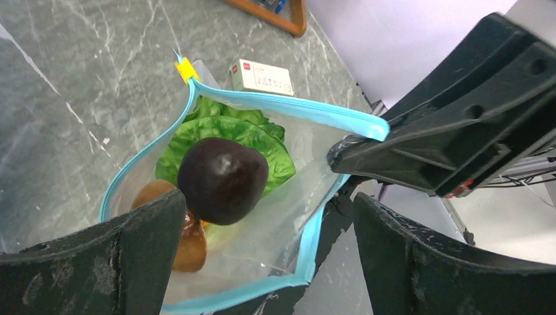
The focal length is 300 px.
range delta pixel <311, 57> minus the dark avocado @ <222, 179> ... 51.2 centimetres.
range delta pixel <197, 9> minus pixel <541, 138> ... 36.8 centimetres.
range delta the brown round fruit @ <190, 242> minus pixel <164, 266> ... 8.1 centimetres.
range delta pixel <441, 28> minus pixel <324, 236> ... 9.9 centimetres.
